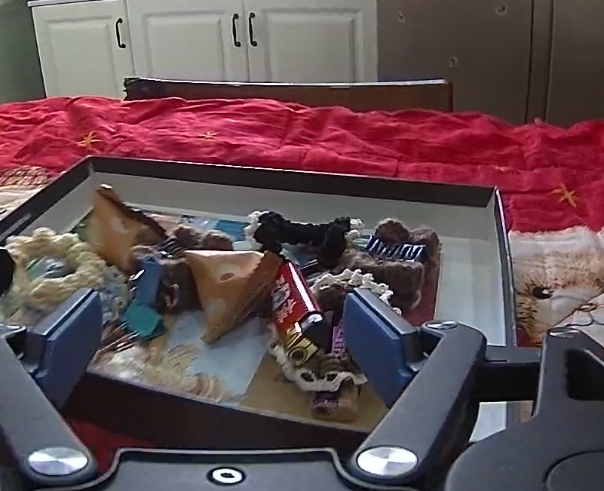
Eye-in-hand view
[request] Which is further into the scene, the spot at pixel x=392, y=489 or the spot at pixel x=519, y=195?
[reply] spot at pixel x=519, y=195
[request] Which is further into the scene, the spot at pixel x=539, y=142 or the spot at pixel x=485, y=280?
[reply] spot at pixel x=539, y=142
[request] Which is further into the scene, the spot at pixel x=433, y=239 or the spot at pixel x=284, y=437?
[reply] spot at pixel x=433, y=239
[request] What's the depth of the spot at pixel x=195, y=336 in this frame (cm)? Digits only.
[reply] 30.4
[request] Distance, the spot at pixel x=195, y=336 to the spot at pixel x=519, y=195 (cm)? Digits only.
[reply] 27.8
